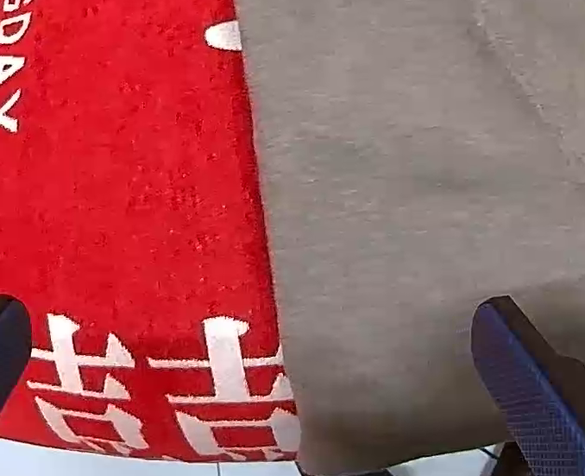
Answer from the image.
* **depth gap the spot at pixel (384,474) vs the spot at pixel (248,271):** 37 cm
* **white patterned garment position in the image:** Not found
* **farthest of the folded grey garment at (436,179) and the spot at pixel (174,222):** The spot at pixel (174,222)
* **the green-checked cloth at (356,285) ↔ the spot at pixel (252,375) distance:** Not in this picture
